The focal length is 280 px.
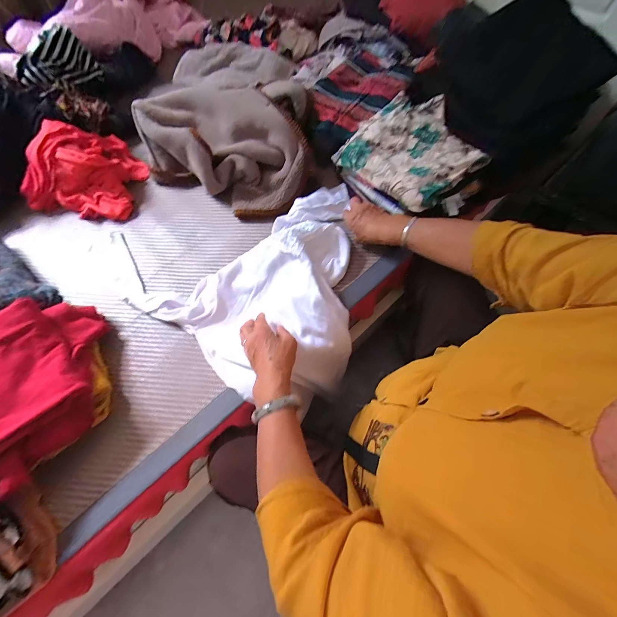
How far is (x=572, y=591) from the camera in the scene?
0.461 feet

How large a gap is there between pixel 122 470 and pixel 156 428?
0.243 ft

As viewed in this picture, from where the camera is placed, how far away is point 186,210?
691 mm

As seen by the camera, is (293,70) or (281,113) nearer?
(281,113)

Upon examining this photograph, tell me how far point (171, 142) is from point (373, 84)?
0.49 metres

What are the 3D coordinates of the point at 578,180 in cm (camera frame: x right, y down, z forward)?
(60.6, -28.7, 63.5)

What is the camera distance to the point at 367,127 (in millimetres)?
577

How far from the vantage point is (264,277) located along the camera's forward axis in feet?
1.80

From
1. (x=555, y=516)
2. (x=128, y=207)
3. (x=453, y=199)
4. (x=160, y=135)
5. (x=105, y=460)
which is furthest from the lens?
(x=128, y=207)

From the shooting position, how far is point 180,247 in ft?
2.13

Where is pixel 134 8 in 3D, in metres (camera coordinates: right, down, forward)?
(-0.514, -0.886, 0.834)

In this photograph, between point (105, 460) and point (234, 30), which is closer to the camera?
point (105, 460)

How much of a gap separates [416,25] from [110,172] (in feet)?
3.05

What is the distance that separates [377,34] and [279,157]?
48.2 cm

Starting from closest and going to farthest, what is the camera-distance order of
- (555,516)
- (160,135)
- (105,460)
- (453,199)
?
(555,516) < (105,460) < (453,199) < (160,135)

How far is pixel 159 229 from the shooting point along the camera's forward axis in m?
0.67

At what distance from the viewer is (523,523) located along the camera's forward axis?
0.570 feet

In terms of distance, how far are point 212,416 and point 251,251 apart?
31.7 cm

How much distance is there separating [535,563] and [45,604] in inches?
25.16

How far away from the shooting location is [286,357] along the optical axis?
0.42 metres

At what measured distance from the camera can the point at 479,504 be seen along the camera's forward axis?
0.20 metres

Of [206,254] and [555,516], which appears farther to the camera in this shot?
[206,254]

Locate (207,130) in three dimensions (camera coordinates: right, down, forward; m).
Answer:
(-0.234, -0.413, 0.654)
